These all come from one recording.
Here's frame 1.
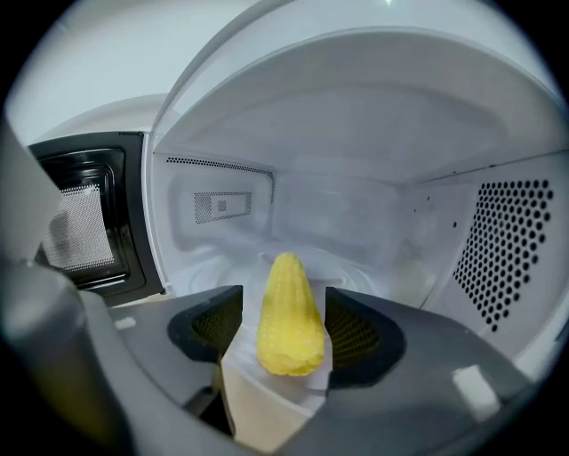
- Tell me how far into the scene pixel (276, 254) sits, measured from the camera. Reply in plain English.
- Estimated at 0.277 meters.
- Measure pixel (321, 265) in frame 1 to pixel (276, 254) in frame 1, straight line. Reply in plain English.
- Looks like 0.095 meters.
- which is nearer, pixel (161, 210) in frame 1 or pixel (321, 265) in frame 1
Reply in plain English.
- Pixel (161, 210) in frame 1 sits closer.
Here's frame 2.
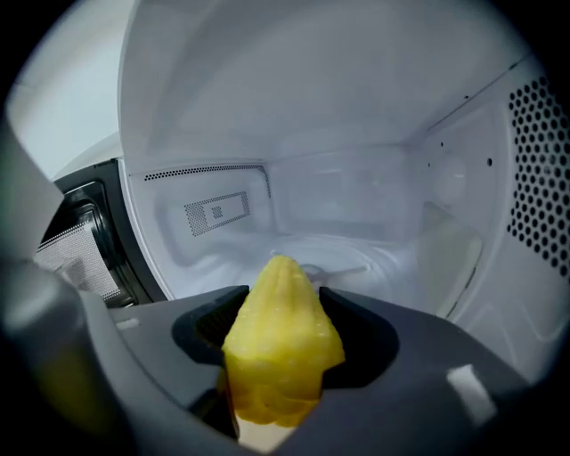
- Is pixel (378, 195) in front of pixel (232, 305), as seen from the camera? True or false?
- false
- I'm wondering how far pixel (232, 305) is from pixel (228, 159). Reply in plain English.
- I get 0.225 meters.
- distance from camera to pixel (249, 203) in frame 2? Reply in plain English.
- 0.307 meters or so.
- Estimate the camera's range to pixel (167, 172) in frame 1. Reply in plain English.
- 0.135 meters.
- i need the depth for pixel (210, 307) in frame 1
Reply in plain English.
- 0.057 meters or so.
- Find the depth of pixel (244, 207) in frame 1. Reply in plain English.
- Maybe 0.313 meters.
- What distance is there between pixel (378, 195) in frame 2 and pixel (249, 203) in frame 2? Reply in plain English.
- About 0.265 meters, straight-line.
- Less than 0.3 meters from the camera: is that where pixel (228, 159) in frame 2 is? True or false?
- true
